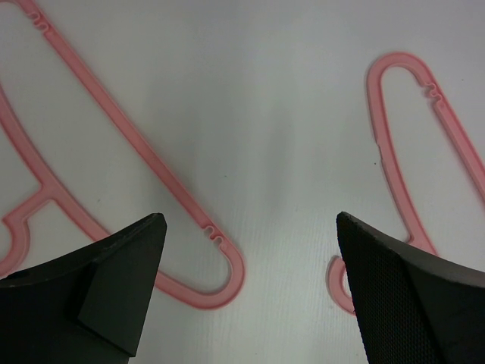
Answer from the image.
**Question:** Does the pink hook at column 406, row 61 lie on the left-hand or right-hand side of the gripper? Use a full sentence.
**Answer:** Compared with the jaws, the pink hook at column 406, row 61 is off to the right.

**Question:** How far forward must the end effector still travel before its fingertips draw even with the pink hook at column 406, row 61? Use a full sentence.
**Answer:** Looking down the gripper's axis, the fingertips are behind the pink hook at column 406, row 61 by 0.254 meters.

